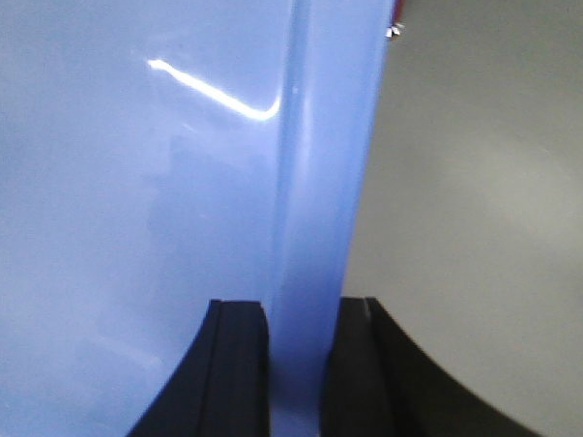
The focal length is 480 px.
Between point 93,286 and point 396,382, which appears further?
point 93,286

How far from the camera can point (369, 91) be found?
0.371ft

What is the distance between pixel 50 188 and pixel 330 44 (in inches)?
4.86

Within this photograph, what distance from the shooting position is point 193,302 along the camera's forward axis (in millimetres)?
183

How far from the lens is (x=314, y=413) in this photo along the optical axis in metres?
0.098

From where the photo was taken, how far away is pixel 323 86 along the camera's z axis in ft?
0.387

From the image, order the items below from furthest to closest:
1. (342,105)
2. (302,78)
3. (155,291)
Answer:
(155,291)
(302,78)
(342,105)

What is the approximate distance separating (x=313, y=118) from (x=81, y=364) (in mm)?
138

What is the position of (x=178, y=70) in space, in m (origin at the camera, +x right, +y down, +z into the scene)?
(-0.039, -0.051, 0.162)

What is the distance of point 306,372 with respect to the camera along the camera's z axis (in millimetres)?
94

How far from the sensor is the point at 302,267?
0.103m

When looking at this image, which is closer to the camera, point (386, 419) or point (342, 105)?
point (386, 419)

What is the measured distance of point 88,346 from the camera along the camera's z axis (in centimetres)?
19.2

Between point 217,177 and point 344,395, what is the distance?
4.32 inches

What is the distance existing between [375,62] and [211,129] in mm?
73

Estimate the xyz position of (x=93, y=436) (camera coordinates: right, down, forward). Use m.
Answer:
(-0.081, 0.089, 0.198)

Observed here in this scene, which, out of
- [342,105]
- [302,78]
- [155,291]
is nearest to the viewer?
[342,105]

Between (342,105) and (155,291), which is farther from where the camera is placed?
(155,291)

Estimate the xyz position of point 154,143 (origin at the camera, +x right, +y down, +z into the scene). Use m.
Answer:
(-0.050, -0.027, 0.173)

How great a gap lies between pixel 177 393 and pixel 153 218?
0.114 meters

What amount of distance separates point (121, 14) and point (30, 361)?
14.0cm

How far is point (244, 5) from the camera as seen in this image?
0.499 ft

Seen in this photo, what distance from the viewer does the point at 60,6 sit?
6.24 inches
